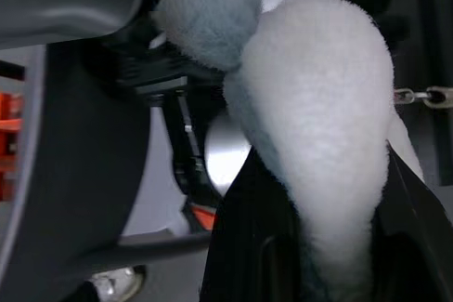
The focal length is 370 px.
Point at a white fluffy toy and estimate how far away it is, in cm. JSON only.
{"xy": [314, 128], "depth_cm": 6.2}
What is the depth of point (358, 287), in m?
0.067
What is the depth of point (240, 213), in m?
0.064
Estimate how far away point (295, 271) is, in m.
0.064
